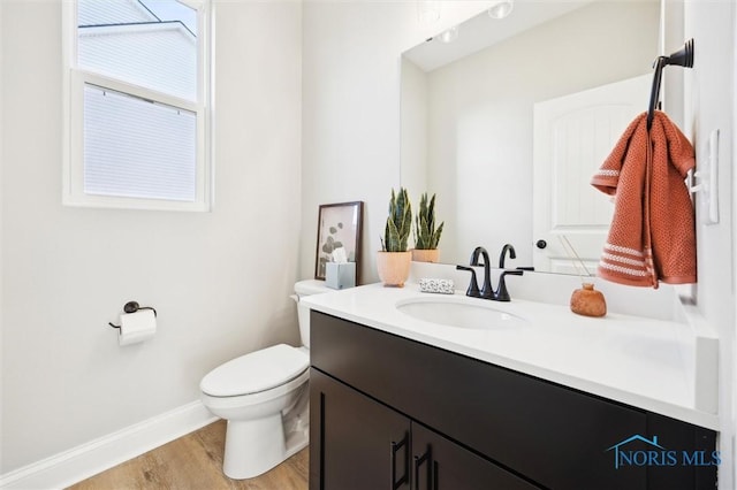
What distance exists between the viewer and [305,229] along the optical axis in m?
2.10

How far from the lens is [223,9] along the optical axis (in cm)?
175

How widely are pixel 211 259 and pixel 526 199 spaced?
5.22ft

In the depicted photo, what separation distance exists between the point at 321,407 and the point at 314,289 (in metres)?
0.69

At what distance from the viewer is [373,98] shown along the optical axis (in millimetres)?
1640

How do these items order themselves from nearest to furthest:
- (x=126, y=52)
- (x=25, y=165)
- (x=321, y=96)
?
(x=25, y=165)
(x=126, y=52)
(x=321, y=96)

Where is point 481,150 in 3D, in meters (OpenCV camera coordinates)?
(0.45, -0.38, 1.24)

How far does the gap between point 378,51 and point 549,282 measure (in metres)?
1.38

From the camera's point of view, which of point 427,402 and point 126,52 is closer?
point 427,402

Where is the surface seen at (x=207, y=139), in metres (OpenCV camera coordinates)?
(-0.90, -0.59, 1.74)

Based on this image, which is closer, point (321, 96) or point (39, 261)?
point (39, 261)

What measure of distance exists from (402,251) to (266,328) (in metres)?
1.07

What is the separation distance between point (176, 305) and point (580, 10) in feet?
6.89

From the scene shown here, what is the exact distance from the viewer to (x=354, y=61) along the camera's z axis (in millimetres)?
1751

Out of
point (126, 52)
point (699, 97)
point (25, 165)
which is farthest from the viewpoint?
point (126, 52)

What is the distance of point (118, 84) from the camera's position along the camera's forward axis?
4.82 feet

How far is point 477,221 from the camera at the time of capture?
4.16ft

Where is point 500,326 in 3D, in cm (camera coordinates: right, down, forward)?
(43, 27, 103)

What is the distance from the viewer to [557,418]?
1.89 ft

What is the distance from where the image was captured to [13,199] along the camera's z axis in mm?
1212

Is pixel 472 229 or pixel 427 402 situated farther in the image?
pixel 472 229

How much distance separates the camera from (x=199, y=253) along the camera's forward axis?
1.70 metres

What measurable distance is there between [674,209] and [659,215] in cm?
3
